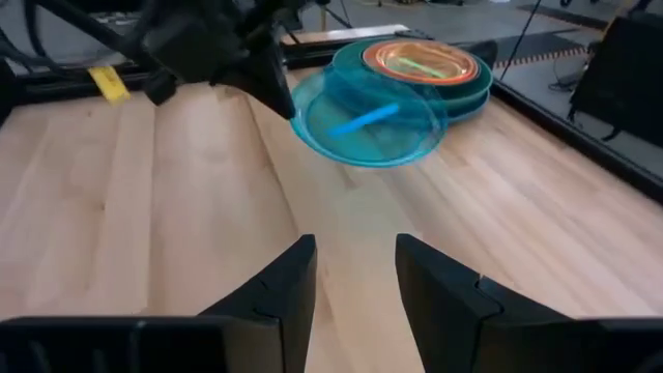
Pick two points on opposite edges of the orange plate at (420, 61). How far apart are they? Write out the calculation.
Actual size: about 18.5 cm
Edge pixels: (363, 54), (478, 68)
Size in the image = sqrt((478 - 363)^2 + (68 - 54)^2) = 116 px
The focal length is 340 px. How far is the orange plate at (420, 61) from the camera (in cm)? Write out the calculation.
Depth = focal length * actual size / size in the image = 340 * 18.5 / 116 = 54.2 cm
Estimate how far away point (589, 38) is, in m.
3.069
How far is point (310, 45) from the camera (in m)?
0.652
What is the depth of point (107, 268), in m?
0.294
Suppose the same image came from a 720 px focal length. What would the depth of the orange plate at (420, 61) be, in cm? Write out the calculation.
Depth = focal length * actual size / size in the image = 720 * 18.5 / 116 = 114.8 cm
